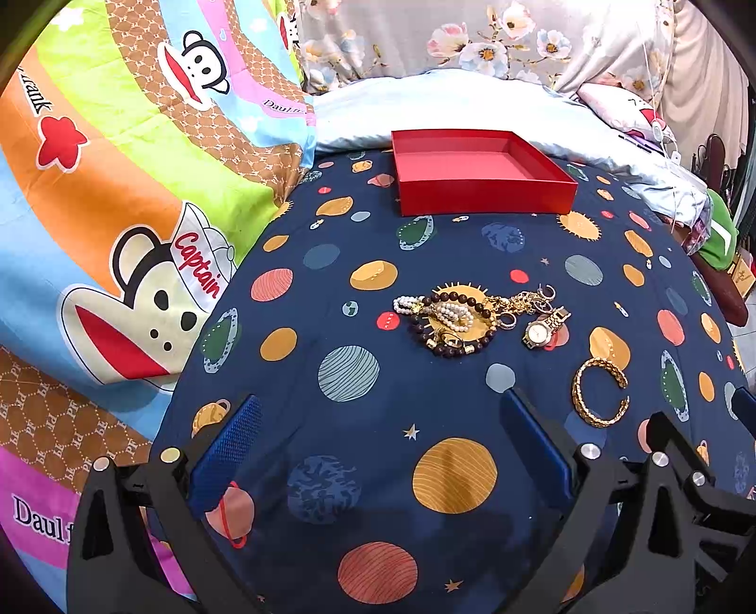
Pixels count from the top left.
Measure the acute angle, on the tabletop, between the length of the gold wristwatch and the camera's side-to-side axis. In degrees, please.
About 30 degrees.
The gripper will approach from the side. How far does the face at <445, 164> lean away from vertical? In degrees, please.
About 89 degrees.
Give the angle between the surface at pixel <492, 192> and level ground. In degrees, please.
About 90 degrees.
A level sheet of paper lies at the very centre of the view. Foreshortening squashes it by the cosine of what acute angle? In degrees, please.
About 41 degrees.
